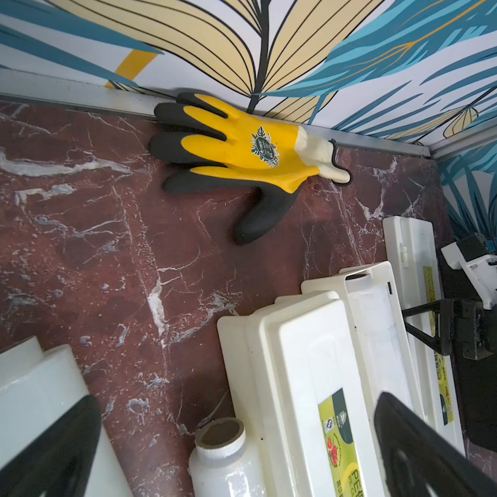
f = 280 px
Q1. aim check on the yellow-black glove, tolerance 2 cm
Write 1 for yes and 0 for no.
A1. 0

Q2. What's the planar correction from the current tool axis to the label at pixel column 341, row 447? (in cm) Number only. Count right and up as positive.
A2. +7.7, -12.7

Q3. How far ahead of the fingertips is the label at pixel column 341, row 447, measured along the gripper's pointing direction? (in cm) Number only.
A3. 5.8

Q4. Could you estimate how far the yellow-black glove is from the camera? (in cm) Number only.
A4. 28.8

